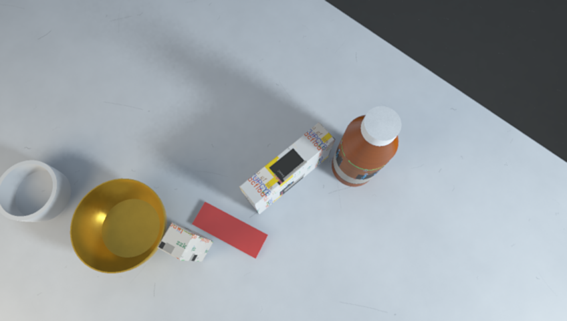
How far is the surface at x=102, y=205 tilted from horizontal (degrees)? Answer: ~55 deg
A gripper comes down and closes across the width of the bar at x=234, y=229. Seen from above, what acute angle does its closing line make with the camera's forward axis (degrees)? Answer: ~27 deg
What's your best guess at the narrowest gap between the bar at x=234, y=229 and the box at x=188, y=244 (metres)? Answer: ~0.005 m
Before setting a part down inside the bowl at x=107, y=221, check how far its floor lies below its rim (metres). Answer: ~0.032 m
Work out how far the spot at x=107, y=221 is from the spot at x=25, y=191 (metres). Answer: ~0.101 m
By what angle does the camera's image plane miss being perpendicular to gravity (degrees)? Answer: ~16 deg
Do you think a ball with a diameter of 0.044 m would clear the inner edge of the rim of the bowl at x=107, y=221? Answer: Yes
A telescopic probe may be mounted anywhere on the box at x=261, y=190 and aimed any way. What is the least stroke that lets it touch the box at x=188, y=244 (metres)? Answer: ~0.056 m
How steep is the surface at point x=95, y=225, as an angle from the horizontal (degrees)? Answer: ~51 deg
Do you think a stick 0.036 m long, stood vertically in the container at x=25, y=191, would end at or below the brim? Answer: No
